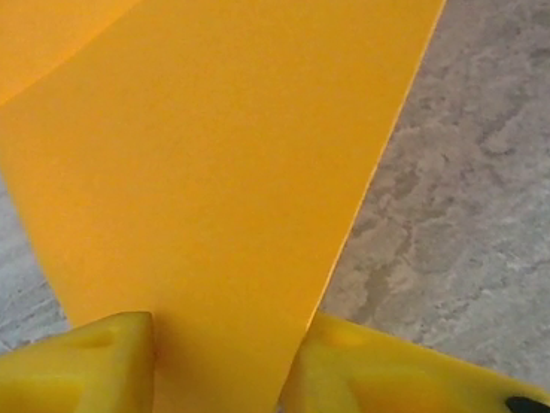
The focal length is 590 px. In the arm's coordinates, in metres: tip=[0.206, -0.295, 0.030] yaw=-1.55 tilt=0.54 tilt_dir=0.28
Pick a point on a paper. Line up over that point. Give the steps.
Paper: pixel (213, 63)
Where the gripper would land: (215, 339)
Gap right in the image ≈ 0.000 m
Gap up in the image ≈ 0.045 m
Image right, in the arm's axes = (cos(yaw), sin(yaw)) = (cos(-1.55), sin(-1.55)) = (0.021, -1.000)
Image up, in the arm's axes = (-sin(yaw), cos(yaw)) = (1.000, 0.021)
Move = gap right × image right + gap up × image up = 0.000 × (0.021, -1.000) + 0.045 × (1.000, 0.021) = (0.045, 0.001) m
New position = tip + move = (0.206, -0.295) + (0.045, 0.001) = (0.251, -0.294) m
Distance to move = √(0.045² + 0.001²) = 0.045 m
Lined up before moving (within 0.02 m)? 0.045 ≥ 0.02, so no
